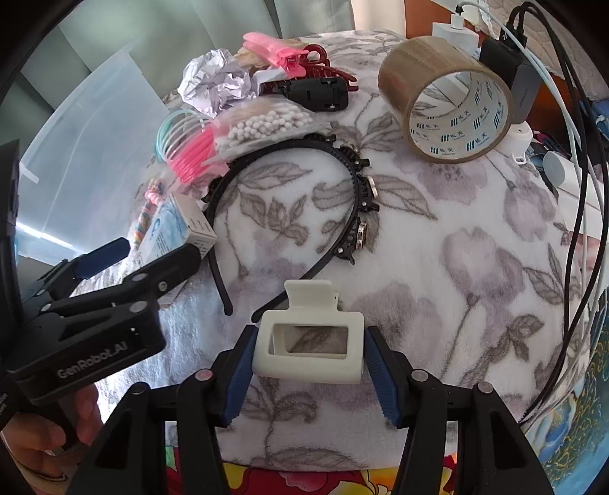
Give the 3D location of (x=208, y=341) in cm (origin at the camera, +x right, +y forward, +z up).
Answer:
(-6.8, 14.2, -5.0)

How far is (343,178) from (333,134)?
0.049 meters

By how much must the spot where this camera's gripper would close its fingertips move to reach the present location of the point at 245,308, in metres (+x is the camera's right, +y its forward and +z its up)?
(-0.041, 0.013, 0.011)

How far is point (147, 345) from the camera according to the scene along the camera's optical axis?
2.81 inches

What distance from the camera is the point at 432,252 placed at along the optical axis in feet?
0.404

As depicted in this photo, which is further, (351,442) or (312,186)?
(312,186)

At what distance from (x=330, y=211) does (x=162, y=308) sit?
0.150m

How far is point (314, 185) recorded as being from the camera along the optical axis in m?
0.155

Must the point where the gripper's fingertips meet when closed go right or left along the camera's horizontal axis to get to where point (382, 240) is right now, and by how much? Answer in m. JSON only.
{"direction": "right", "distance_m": 0.042}

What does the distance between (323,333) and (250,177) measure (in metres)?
0.131

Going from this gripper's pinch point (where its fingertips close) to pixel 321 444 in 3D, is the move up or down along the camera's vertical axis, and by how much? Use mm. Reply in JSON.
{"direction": "down", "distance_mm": 65}

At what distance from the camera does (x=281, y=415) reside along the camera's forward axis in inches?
4.59

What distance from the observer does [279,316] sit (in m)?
0.110

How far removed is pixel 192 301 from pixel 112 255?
0.088m

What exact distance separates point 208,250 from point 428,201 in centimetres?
14.6

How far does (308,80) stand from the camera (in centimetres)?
15.8

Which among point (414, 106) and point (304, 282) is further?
point (414, 106)

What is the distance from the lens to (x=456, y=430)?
0.292 feet

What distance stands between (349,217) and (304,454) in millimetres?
145

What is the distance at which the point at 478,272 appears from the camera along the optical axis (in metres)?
0.112

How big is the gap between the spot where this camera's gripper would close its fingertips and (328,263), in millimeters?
41

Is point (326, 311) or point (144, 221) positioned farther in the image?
point (144, 221)

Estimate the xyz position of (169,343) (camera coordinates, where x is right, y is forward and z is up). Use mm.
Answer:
(-106, 150, -58)

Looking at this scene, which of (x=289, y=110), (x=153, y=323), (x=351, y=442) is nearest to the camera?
(x=153, y=323)

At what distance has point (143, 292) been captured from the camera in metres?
0.084

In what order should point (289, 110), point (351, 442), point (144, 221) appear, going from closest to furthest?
point (351, 442) → point (289, 110) → point (144, 221)

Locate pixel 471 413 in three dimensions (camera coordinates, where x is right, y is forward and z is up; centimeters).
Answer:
(5.3, 5.1, -4.7)
